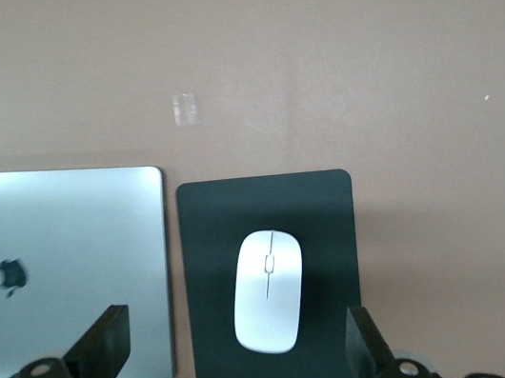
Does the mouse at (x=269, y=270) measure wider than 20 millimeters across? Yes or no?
yes
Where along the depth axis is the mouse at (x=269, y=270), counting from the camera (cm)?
about 32.1 centimeters
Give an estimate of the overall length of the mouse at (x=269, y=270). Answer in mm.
about 110 millimeters
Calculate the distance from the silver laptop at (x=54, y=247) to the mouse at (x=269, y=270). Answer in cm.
about 20.7 centimeters
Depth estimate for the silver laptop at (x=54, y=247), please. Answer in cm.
about 35.1 centimeters
